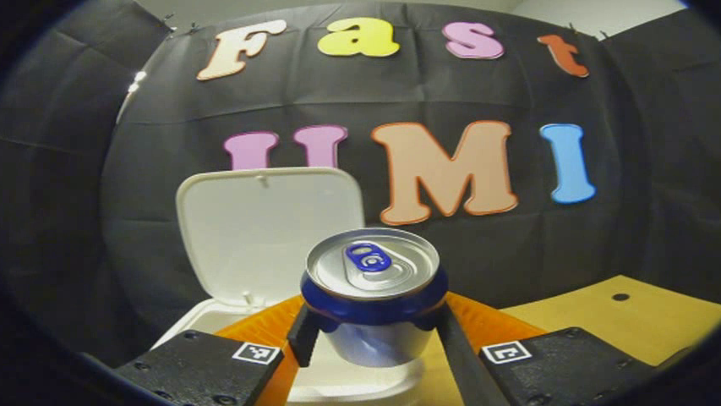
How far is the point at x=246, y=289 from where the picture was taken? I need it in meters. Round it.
0.26
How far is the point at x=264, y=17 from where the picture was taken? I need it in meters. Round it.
0.62
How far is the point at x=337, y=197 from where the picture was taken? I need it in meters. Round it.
0.25
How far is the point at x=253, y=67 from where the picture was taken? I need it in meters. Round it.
0.60
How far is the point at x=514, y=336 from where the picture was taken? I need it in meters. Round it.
0.08
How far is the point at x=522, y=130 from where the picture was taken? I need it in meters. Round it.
0.56
